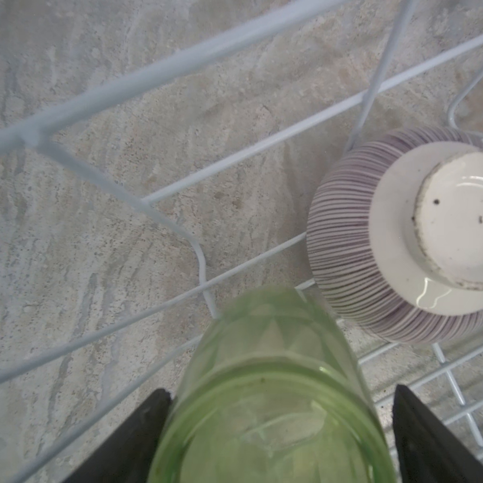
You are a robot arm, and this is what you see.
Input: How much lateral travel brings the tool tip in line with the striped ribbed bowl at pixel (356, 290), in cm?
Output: right: 3.8
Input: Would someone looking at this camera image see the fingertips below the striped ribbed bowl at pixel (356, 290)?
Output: yes
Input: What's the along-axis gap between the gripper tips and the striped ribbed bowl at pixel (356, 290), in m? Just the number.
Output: 0.041
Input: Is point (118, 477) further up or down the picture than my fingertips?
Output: down
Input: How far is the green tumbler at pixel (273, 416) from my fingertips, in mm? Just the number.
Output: 31
